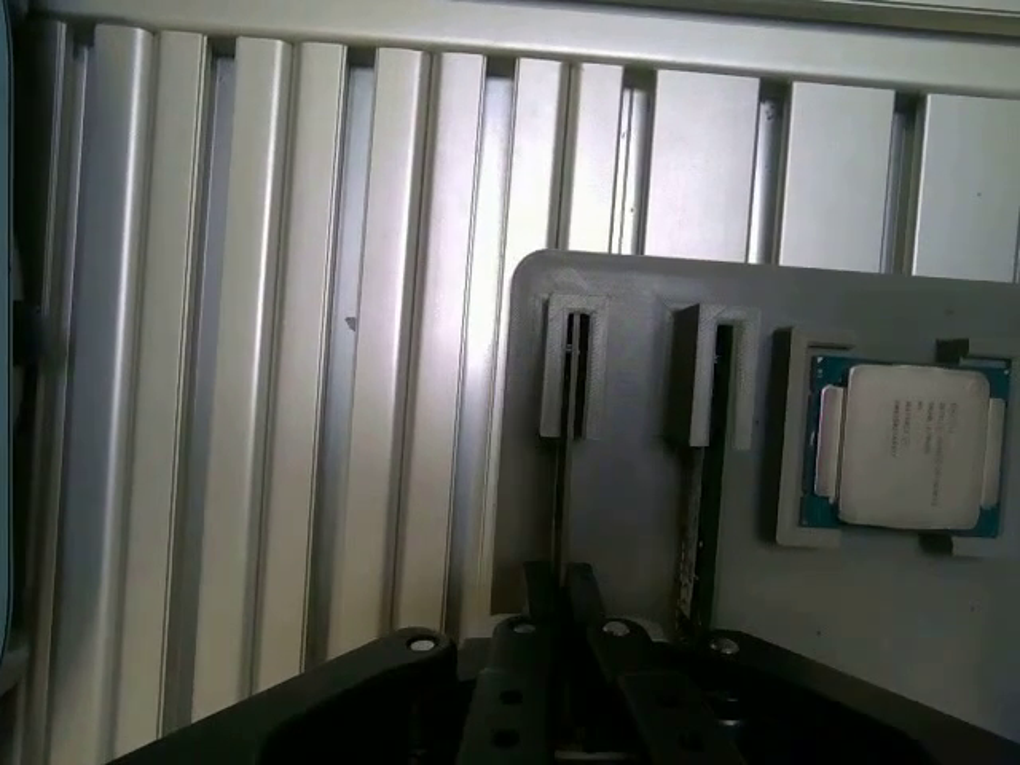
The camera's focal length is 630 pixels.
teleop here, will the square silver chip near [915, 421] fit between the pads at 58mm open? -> Yes
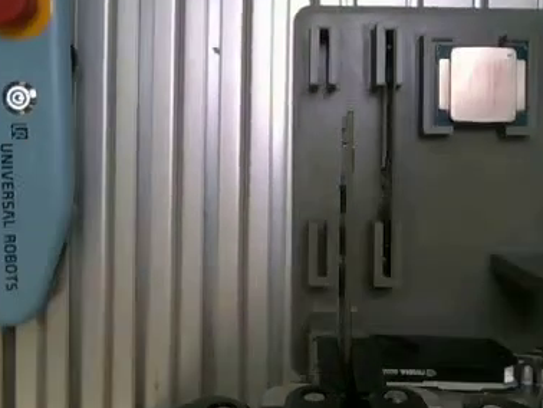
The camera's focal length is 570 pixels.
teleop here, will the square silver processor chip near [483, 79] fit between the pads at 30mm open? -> No
